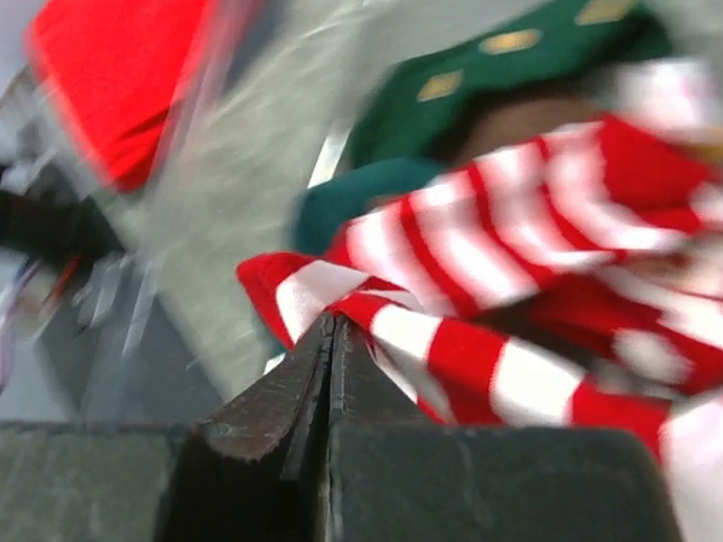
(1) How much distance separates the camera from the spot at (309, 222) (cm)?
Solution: 26.8
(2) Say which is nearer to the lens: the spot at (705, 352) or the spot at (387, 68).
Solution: spot at (705, 352)
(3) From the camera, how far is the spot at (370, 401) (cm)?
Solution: 8.6
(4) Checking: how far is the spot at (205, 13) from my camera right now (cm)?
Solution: 40.6
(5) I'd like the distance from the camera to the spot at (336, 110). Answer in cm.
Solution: 37.0
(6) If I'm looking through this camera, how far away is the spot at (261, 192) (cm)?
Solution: 38.9
